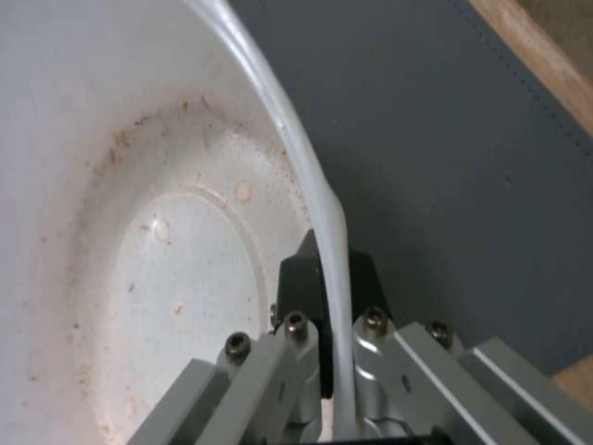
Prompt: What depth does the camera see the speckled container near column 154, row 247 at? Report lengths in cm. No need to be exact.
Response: 18 cm

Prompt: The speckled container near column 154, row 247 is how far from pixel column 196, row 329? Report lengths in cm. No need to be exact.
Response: 4 cm

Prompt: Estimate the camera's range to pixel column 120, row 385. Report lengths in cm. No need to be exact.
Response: 19 cm

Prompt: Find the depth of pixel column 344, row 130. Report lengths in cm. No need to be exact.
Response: 17 cm

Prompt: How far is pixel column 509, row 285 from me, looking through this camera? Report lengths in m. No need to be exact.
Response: 0.14 m

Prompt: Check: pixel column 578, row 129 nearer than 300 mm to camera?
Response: yes

